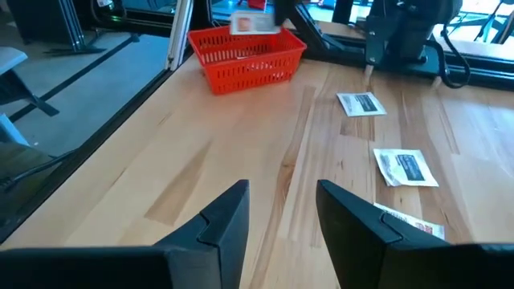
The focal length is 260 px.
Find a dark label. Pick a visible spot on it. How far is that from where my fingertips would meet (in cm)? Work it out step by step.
Where the fingertips would meet: pixel (287, 189), depth ≈ 10.9 cm
Dark label: pixel (405, 160), depth ≈ 30.3 cm
Ahead = object depth − fingertip depth = 30.3 − 10.9 = 19.4 cm
Right of the fingertips ≈ 15.7 cm
Down from the fingertips ≈ -0.1 cm
Distance = √(ahead² + right² + down²) = √(19.4² + 15.7² + (-0.1)²) = 25.0 cm
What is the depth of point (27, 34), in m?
2.339
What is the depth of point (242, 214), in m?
0.085
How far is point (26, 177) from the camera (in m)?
0.251
